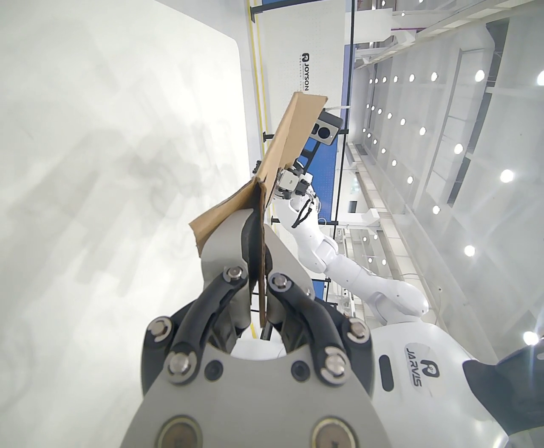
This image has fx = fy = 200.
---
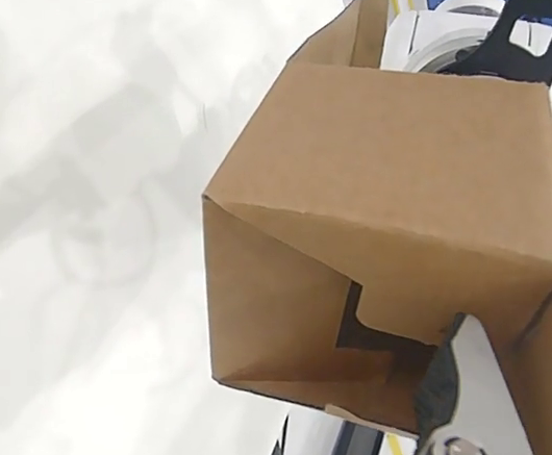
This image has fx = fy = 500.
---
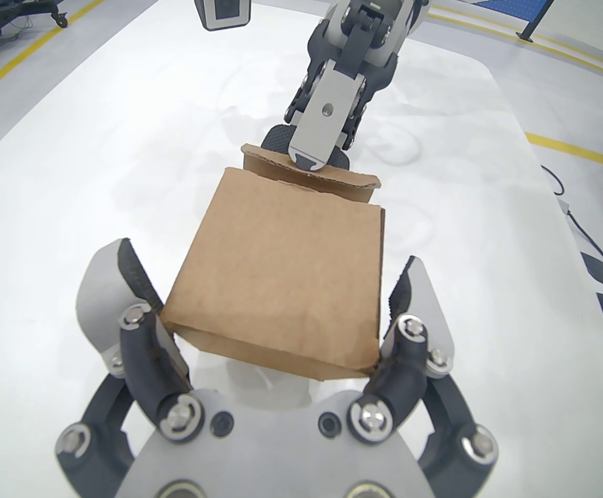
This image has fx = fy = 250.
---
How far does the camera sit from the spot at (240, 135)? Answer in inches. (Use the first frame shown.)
The photo places the spot at (240, 135) at a depth of 24.1 inches.

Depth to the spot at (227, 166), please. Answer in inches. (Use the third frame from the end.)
The distance between the lens and the spot at (227, 166) is 21.3 inches.

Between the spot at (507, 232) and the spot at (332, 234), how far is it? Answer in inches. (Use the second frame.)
Straight-line distance, the spot at (332, 234) to the spot at (507, 232): 1.5 inches.

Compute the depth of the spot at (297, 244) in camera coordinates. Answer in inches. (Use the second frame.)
Measured from the camera, the spot at (297, 244) is 4.9 inches away.

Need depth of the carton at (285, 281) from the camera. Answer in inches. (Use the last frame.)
The carton at (285, 281) appears at a camera distance of 3.9 inches.

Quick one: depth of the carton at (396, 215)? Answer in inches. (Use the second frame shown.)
The carton at (396, 215) is at a depth of 4.7 inches.

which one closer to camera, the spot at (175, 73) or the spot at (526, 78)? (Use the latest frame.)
When the spot at (175, 73) and the spot at (526, 78) are compared by distance to the camera, the closer is the spot at (175, 73).

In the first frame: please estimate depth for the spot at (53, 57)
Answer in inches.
Along the camera's viewing axis, the spot at (53, 57) is 6.1 inches out.

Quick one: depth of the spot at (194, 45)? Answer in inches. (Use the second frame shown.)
Seen from the camera, the spot at (194, 45) lies at a depth of 14.6 inches.

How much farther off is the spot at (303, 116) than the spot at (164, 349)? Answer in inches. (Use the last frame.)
The depth gap between the spot at (164, 349) and the farther spot at (303, 116) is 1.9 inches.

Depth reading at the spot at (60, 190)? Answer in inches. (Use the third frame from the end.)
The range from the camera to the spot at (60, 190) is 6.9 inches.

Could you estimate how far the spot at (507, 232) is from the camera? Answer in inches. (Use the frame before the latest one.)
Along the camera's viewing axis, the spot at (507, 232) is 4.6 inches out.

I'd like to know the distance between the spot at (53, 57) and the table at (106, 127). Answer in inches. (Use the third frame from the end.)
The real-world distance between the spot at (53, 57) and the table at (106, 127) is approximately 2.9 inches.

